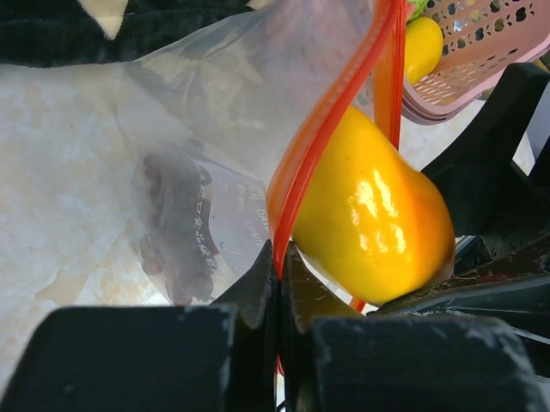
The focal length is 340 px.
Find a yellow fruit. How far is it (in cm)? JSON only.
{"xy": [373, 227], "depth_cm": 12.9}
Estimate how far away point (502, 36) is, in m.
0.400
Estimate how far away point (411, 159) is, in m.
0.498
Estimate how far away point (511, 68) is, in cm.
16.1
